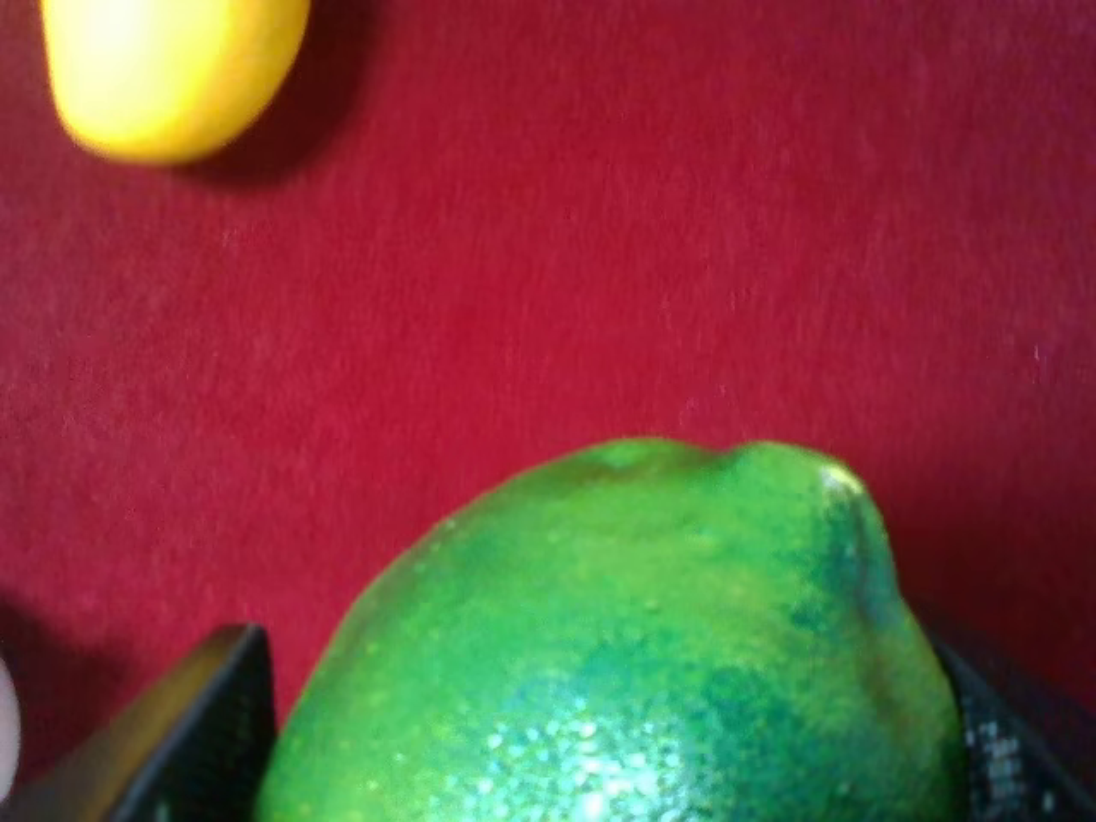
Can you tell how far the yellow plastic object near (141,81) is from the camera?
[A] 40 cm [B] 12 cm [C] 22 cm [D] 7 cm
C
